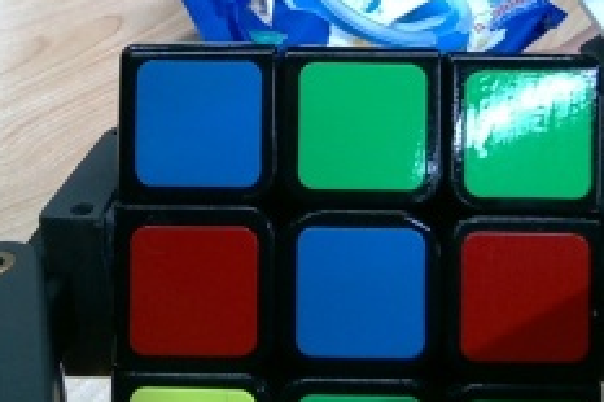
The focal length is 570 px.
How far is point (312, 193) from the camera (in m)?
0.07
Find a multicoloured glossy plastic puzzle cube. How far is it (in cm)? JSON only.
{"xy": [359, 229], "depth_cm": 7.4}
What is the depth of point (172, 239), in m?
0.07
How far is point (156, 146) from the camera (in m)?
0.08
